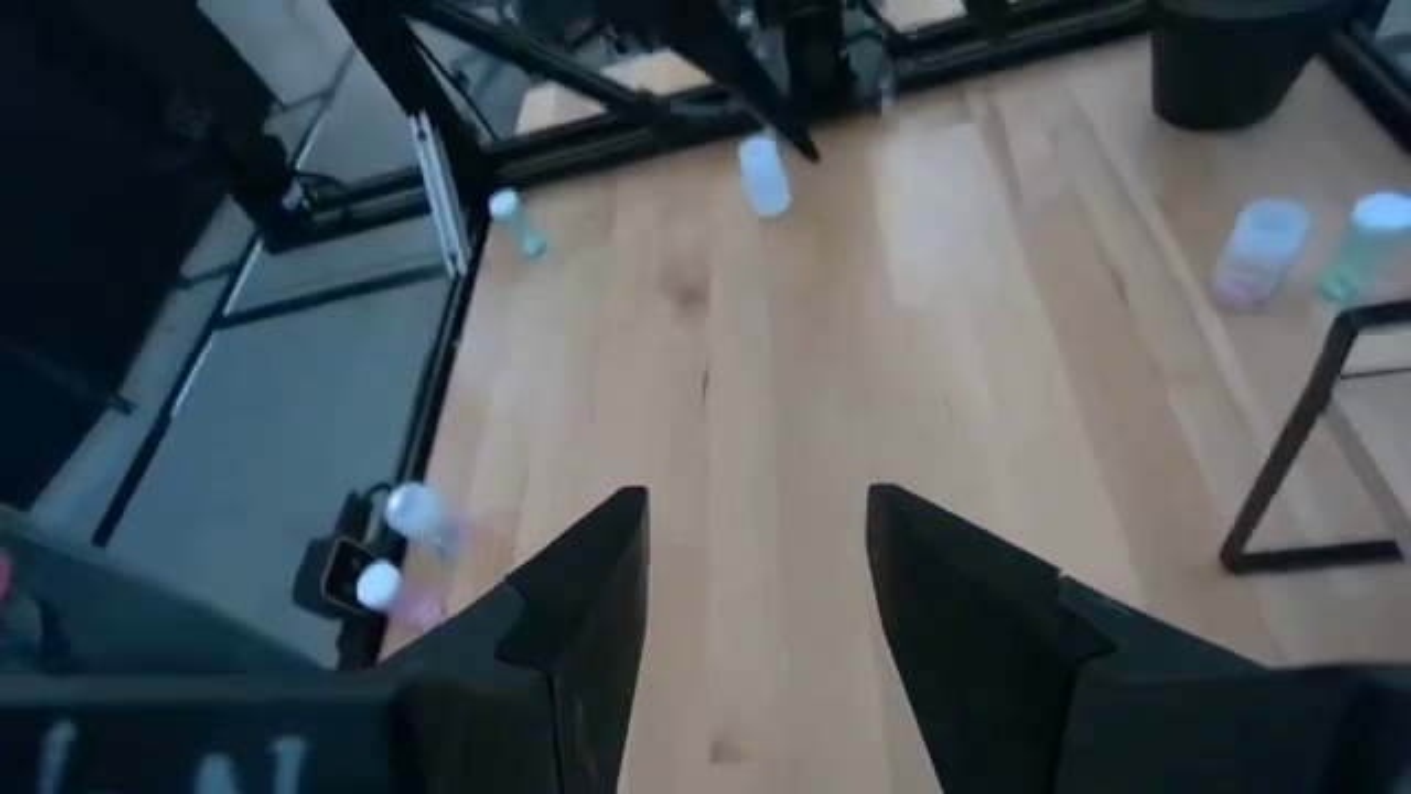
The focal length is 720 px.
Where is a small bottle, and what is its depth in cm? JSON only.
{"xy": [508, 210], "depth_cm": 64.1}
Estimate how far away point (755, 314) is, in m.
0.556
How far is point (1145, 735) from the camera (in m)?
0.053
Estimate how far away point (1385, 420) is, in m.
0.243
